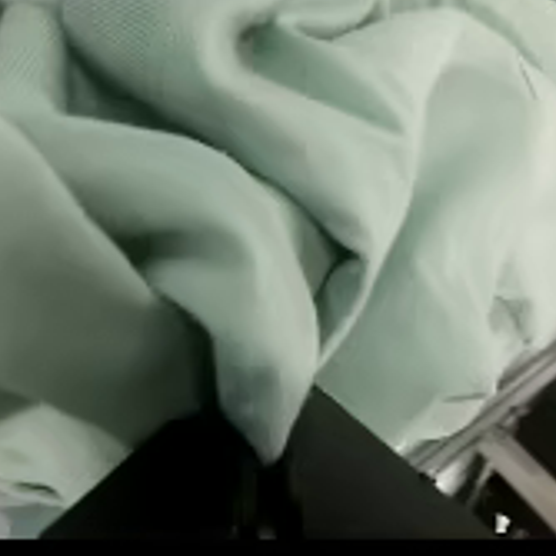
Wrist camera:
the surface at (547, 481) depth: 637mm
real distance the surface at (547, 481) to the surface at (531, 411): 56mm
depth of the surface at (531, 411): 655mm
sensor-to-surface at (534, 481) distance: 635mm
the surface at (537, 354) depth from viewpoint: 669mm
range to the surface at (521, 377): 644mm
